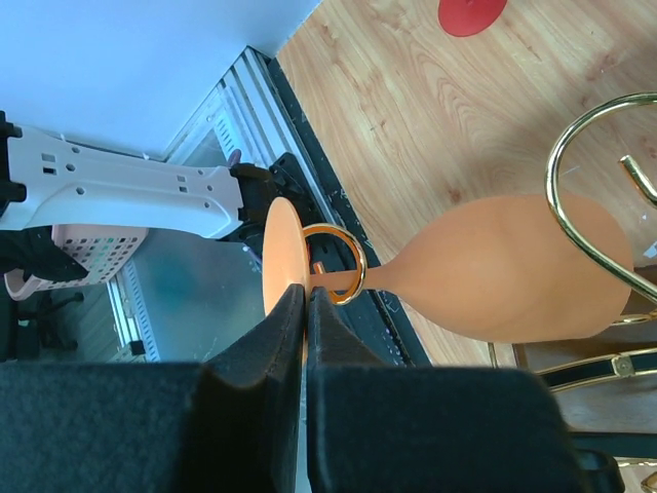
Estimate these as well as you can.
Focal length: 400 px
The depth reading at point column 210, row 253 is 67.5 cm.
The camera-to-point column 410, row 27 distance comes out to 47.0 cm.
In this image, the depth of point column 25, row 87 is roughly 55.4 cm.
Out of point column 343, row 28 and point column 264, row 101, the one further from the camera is point column 264, row 101.
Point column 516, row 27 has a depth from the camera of 39.8 cm.
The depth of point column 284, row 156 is 57.3 cm.
